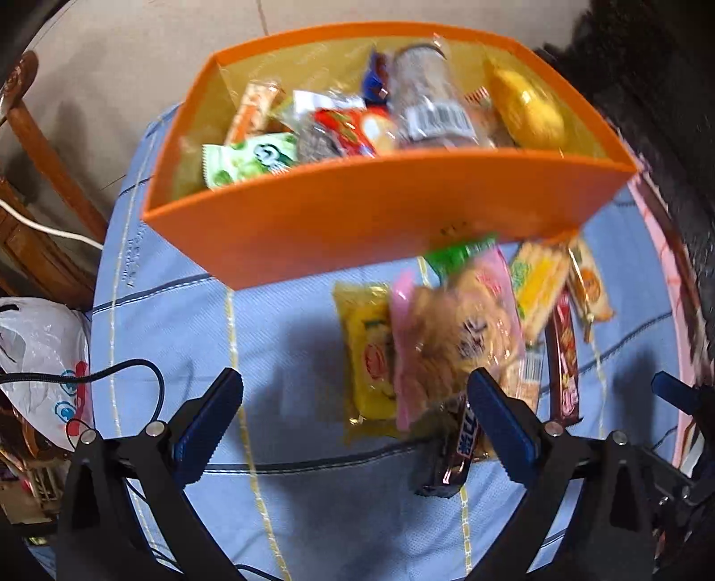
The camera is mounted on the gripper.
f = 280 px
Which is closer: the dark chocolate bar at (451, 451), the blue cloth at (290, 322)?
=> For the dark chocolate bar at (451, 451) versus the blue cloth at (290, 322), closer to the camera is the dark chocolate bar.
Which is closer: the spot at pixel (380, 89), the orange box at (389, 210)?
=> For the spot at pixel (380, 89) versus the orange box at (389, 210), closer to the camera is the orange box at (389, 210).
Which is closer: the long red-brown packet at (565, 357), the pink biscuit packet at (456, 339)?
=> For the long red-brown packet at (565, 357) versus the pink biscuit packet at (456, 339), closer to the camera is the pink biscuit packet.
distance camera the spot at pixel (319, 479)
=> Along the camera's viewing axis, the spot at pixel (319, 479) is 16.6 cm out.
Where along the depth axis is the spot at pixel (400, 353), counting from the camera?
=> Seen from the camera, the spot at pixel (400, 353) lies at a depth of 12.9 cm.
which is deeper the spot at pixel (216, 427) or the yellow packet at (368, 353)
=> Between the spot at pixel (216, 427) and the yellow packet at (368, 353), the object deeper in the scene is the yellow packet at (368, 353).
